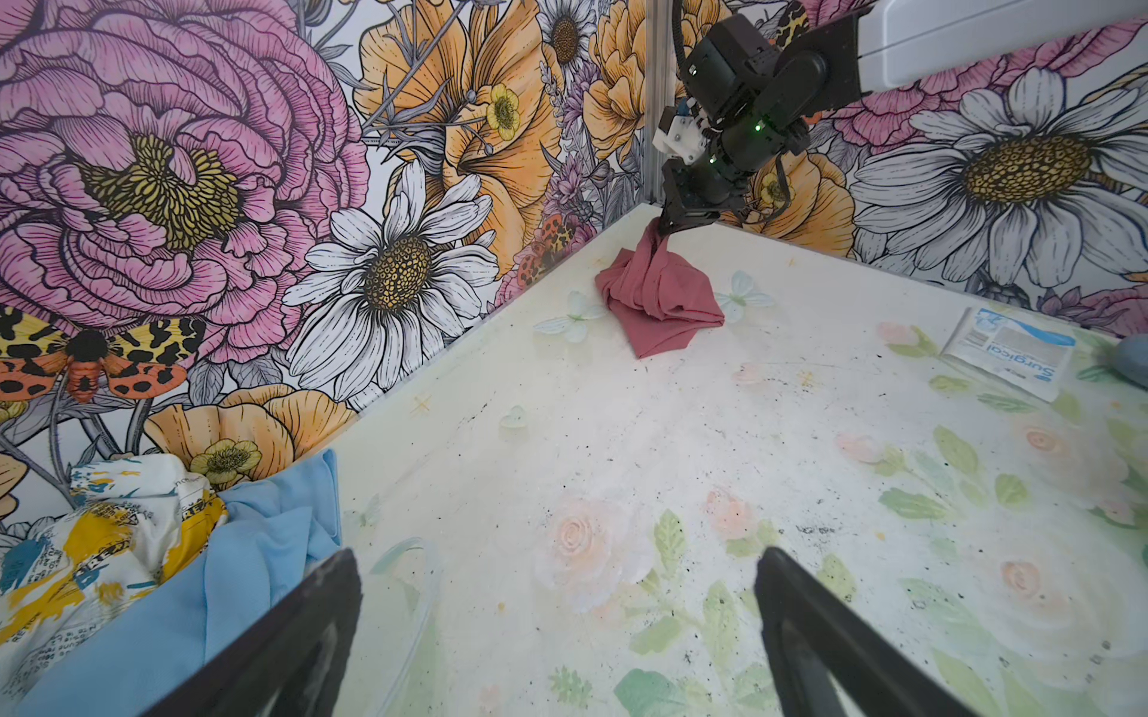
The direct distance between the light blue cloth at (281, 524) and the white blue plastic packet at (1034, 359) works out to 829 mm.
